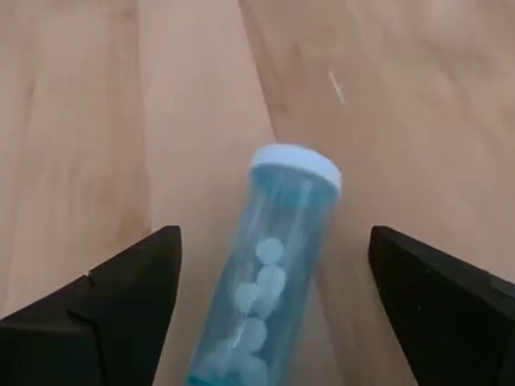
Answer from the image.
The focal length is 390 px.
What planar move lines the claw up with the white cap @ (298, 163), no forward motion?

0.4 centimetres to the right and 2.1 centimetres up.

The white cap @ (298, 163) is how far from the camera?

Close to 10.5 centimetres.

